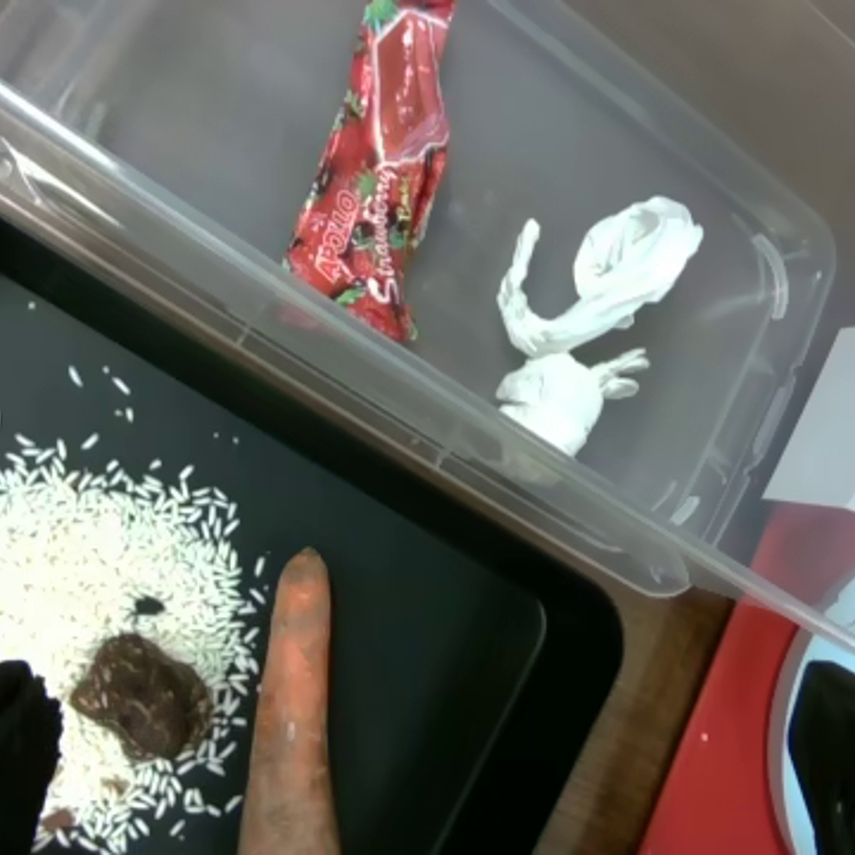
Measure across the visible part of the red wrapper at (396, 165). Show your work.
Real span ~ 4.2 cm
Edges: (324, 153), (441, 173)
Span in pixels = sqrt((441 - 324)**2 + (173 - 153)**2) = 119 px
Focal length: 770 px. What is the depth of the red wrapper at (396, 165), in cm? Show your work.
Depth = focal length * real span / span in pixels = 770 * 4.2 / 119 = 27.2 cm
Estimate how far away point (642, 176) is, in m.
0.322
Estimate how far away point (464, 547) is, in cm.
29.1
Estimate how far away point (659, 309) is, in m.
0.323
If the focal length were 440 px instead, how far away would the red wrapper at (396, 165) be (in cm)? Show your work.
Depth = focal length * real span / span in pixels = 440 * 4.2 / 119 = 15.5 cm
